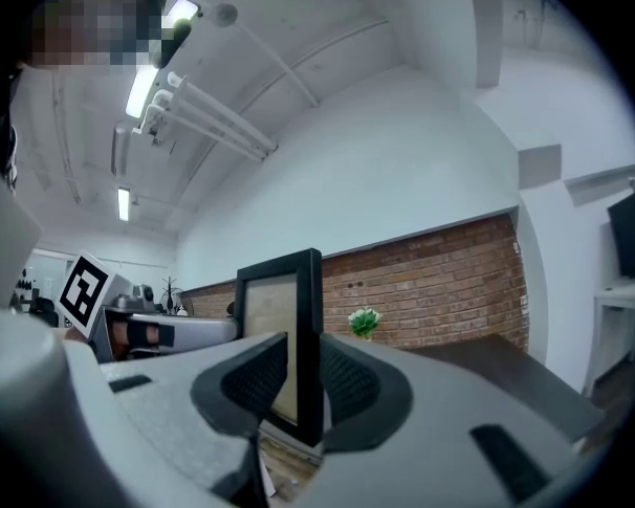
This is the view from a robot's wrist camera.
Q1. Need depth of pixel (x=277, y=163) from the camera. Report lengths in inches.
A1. 59.7

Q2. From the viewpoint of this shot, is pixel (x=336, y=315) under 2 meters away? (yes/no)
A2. yes

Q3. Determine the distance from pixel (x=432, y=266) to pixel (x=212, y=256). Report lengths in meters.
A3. 2.498

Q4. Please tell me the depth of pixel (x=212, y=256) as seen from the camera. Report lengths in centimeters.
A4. 200.9

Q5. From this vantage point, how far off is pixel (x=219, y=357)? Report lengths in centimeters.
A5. 6.1

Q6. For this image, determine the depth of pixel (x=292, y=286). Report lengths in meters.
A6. 0.112

